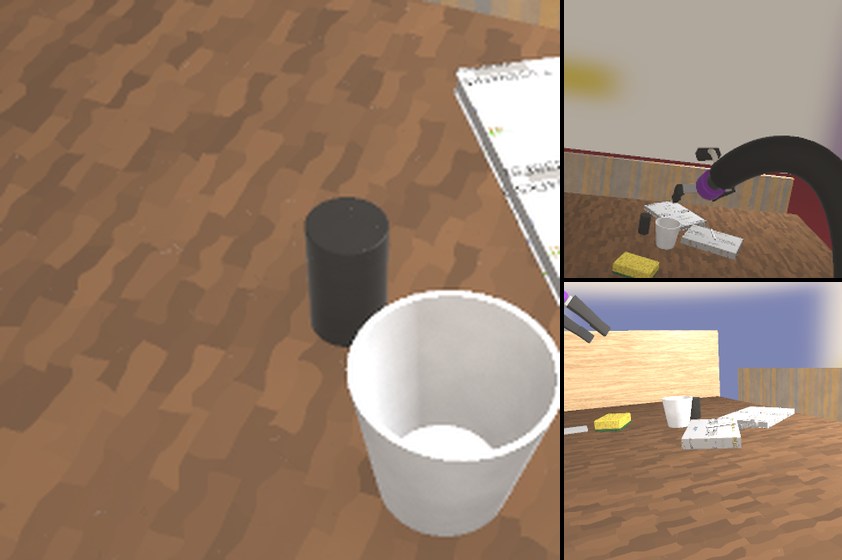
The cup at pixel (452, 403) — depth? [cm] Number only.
42.9
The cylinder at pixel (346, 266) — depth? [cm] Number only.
43.9
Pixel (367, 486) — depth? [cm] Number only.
42.3
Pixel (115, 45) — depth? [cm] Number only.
67.6
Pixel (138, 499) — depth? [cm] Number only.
42.8
